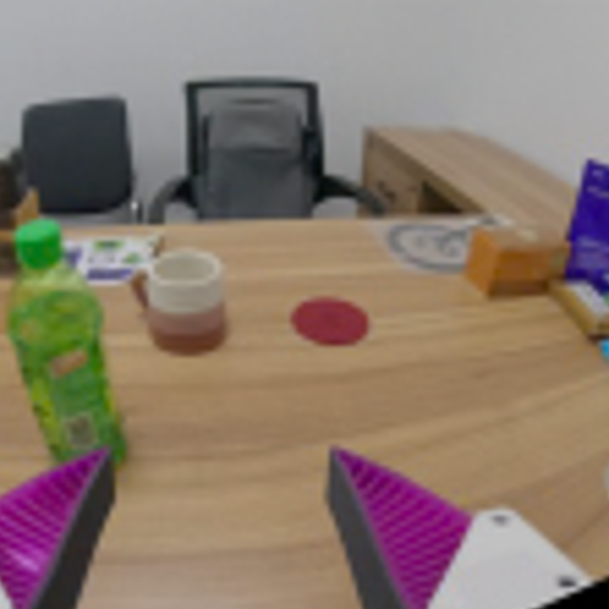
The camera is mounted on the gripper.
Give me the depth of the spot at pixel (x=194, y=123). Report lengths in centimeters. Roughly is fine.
around 132 cm
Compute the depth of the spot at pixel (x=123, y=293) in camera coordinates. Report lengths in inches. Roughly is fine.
around 22 in
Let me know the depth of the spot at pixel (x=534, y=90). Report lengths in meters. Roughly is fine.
around 1.27 m
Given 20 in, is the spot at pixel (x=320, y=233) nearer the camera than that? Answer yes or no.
no
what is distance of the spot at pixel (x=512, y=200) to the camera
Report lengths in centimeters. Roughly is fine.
around 98 cm
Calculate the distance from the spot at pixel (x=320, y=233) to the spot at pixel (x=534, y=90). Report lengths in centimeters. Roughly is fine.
around 104 cm
